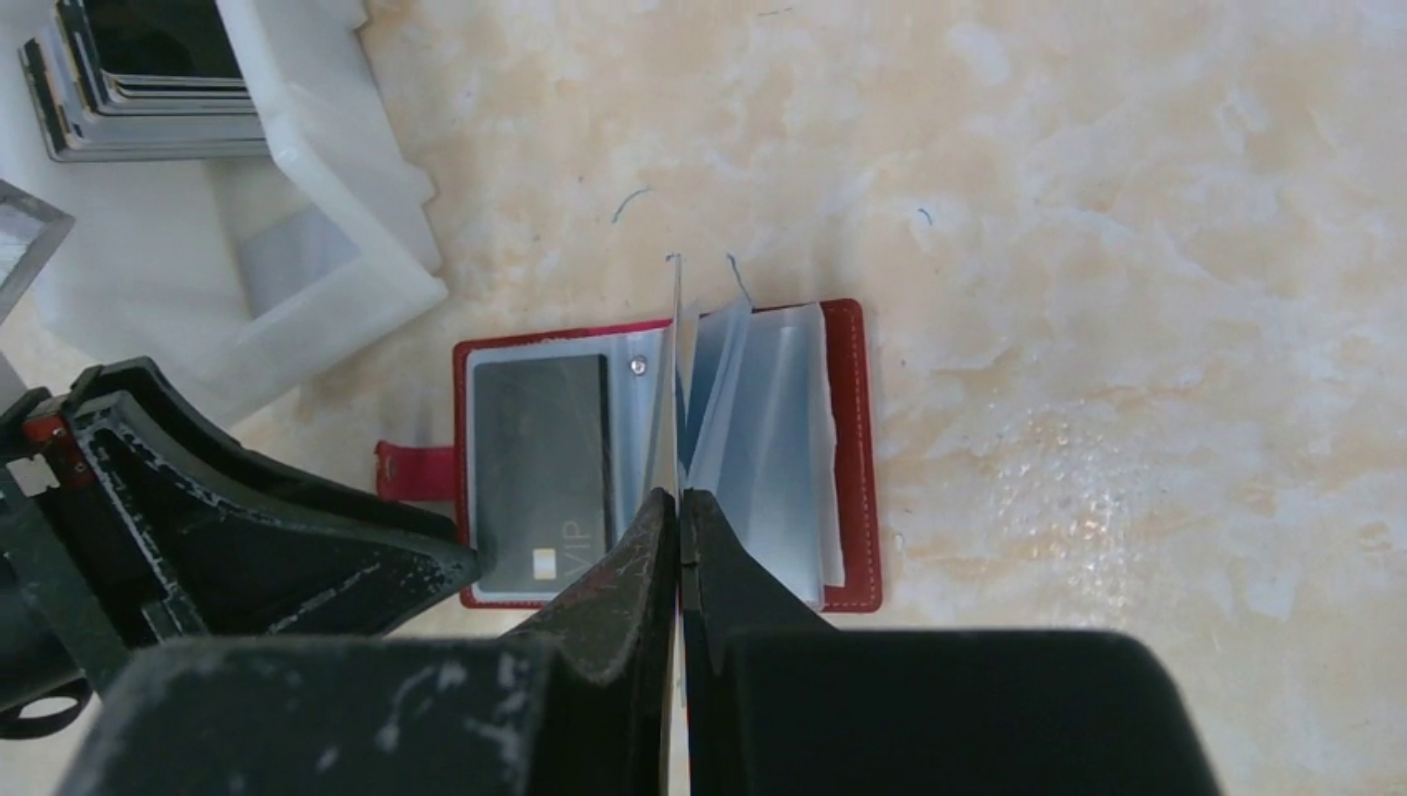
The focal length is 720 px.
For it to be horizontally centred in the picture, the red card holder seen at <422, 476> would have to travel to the right.
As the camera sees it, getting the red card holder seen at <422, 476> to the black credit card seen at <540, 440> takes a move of 52 millimeters to the right, 16 millimeters up and 20 millimeters back.
